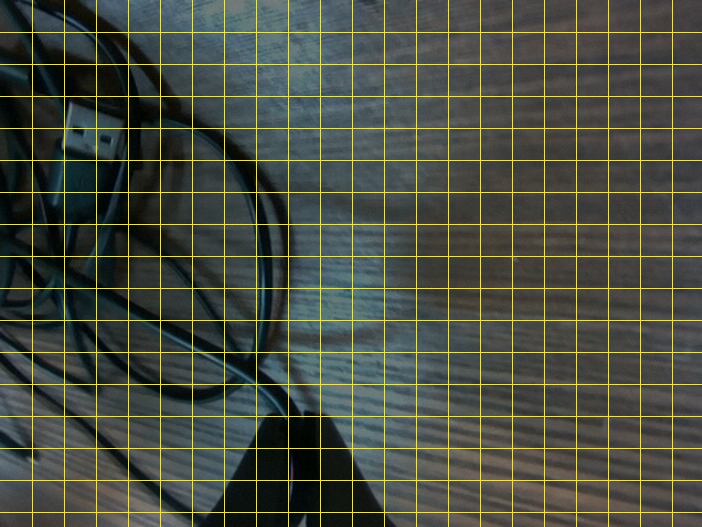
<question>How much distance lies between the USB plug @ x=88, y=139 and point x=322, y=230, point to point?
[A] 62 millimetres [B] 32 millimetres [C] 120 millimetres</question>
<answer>[A] 62 millimetres</answer>
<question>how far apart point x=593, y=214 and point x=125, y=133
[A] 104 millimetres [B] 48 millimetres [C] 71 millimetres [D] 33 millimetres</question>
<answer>[A] 104 millimetres</answer>
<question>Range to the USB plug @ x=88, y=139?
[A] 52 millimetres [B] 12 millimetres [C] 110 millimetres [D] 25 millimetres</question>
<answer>[C] 110 millimetres</answer>
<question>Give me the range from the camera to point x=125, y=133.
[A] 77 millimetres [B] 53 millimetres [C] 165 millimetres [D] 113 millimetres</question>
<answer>[D] 113 millimetres</answer>
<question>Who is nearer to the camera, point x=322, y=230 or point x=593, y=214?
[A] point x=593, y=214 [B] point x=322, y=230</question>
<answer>[A] point x=593, y=214</answer>
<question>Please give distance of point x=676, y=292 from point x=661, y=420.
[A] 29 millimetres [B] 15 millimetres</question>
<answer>[A] 29 millimetres</answer>
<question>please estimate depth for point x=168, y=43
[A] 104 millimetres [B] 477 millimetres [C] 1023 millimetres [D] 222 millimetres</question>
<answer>[A] 104 millimetres</answer>
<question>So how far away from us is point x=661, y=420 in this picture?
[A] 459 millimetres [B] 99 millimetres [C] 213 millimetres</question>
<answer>[B] 99 millimetres</answer>
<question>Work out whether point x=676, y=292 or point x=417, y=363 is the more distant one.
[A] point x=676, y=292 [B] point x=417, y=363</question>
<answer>[B] point x=417, y=363</answer>
